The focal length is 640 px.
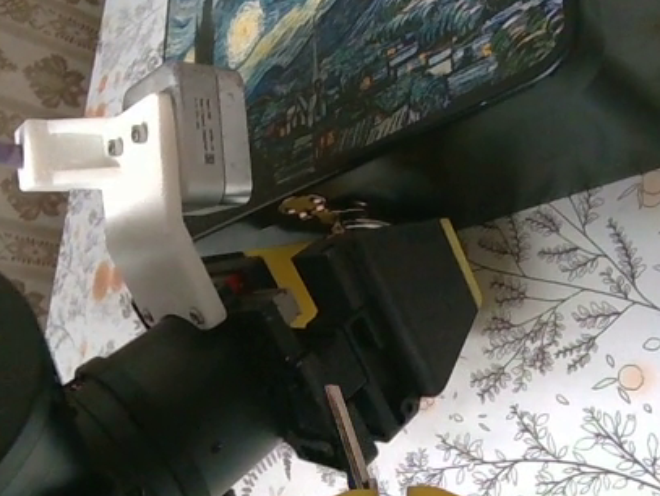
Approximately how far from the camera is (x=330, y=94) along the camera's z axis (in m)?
0.232

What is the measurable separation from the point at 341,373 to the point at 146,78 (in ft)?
0.340

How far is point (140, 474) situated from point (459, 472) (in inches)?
5.63

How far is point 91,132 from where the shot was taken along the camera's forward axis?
0.652 feet

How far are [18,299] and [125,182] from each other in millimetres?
80

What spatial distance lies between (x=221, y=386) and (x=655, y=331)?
0.145 m

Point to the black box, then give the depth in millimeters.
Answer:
[618,119], 186 millimeters

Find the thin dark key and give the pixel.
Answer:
(349, 435)

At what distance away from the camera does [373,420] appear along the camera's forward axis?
0.629 feet

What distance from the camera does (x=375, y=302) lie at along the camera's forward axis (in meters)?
0.192

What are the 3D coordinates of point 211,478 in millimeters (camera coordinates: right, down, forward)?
(-33, 65, 178)

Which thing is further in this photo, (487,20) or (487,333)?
(487,333)

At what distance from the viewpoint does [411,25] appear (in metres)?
0.205

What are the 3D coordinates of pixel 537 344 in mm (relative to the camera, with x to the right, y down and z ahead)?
(81, 38, 241)

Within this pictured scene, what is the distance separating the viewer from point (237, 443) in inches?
7.20

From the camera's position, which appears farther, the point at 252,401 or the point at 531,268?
the point at 531,268

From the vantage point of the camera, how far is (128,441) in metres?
0.166

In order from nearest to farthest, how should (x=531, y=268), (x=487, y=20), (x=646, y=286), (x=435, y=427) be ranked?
1. (x=487, y=20)
2. (x=646, y=286)
3. (x=531, y=268)
4. (x=435, y=427)

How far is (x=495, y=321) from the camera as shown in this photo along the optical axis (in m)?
0.258
